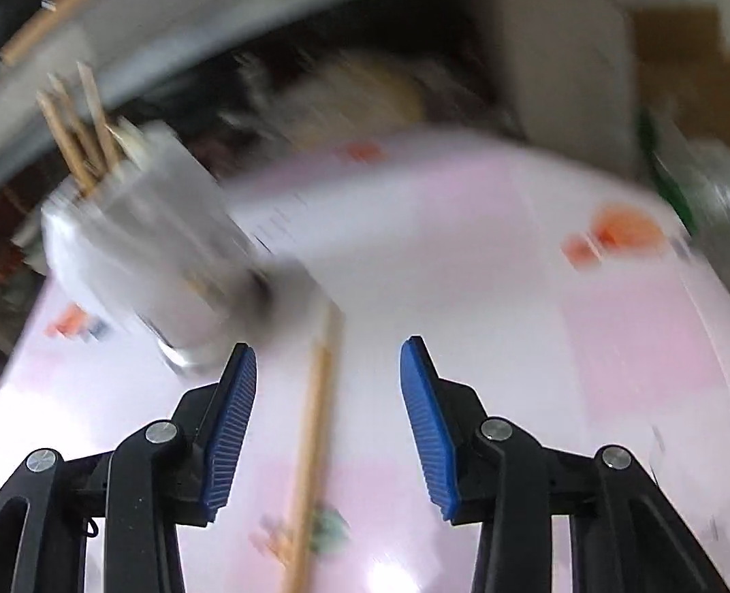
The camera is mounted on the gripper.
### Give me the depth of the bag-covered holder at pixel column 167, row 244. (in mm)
238 millimetres

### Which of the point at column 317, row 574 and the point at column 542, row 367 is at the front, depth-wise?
the point at column 317, row 574

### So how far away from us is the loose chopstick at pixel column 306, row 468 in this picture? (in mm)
232 millimetres

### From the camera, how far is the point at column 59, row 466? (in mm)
63 millimetres

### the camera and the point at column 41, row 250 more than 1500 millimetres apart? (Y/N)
N

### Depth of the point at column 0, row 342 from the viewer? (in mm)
872 millimetres

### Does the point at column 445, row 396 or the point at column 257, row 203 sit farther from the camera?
the point at column 257, row 203

